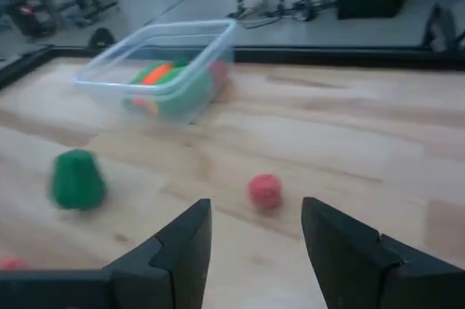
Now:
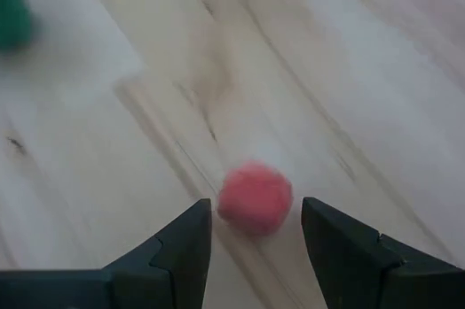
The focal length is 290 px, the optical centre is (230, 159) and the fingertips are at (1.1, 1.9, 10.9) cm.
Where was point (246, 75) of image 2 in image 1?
[217, 156]
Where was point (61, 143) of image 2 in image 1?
[145, 225]
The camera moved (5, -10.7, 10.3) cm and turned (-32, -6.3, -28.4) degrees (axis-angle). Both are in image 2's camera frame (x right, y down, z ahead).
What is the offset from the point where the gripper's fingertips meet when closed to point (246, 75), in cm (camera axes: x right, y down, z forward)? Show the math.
In image 1: (217, 156)
Lens distortion: small
Corrected for the turn = (217, 156) rotated by (32, 6.3, 28.4) degrees = (298, -17)
Disparity in y = -17 - 75 = -92 px
Pixels from centre = -17 - 159 = -176 px
Depth = (focal length * move down - pixels from centre * move ahead) / disparity = (290 * (-10.7) - (-176) * 10.3) / (-92) = (-3103 - (-1812.8)) / (-92) = -1290.2 / (-92) = 14.0 cm
Right of the camera = (x - centre x) * depth / focal length = (246 - 230) * 14.0 / 290 = 0.8 cm
Down from the camera = (y - centre y) * depth / focal length = (75 - 159) * 14.0 / 290 = -4.1 cm
Offset = (right, down, depth) - fingertips = (0.8, -4.1, 14.0) - (1.1, 1.9, 10.9) = (-0.3, -6.0, 3.1) cm
Between the fingers? no
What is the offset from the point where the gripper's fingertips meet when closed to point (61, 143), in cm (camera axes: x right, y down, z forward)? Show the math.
In image 1: (145, 225)
Lens distortion: small
Corrected for the turn = (145, 225) rotated by (32, 6.3, 28.4) degrees = (193, 21)
Disparity in x = 193 - 61 = 132 px
Pixels from centre = 193 - 230 = -37 px
Depth = (focal length * move right - pixels from centre * move ahead) / disparity = (290 * 5 - (-37) * 10.3) / 132 = (1450 - (-381.1)) / 132 = 1831.1 / 132 = 13.9 cm
Right of the camera = (x - centre x) * depth / focal length = (61 - 230) * 13.9 / 290 = -8.1 cm
Down from the camera = (y - centre y) * depth / focal length = (143 - 159) * 13.9 / 290 = -0.8 cm
Offset = (right, down, depth) - fingertips = (-8.1, -0.8, 13.9) - (1.1, 1.9, 10.9) = (-9.2, -2.7, 3.0) cm
Between the fingers? no
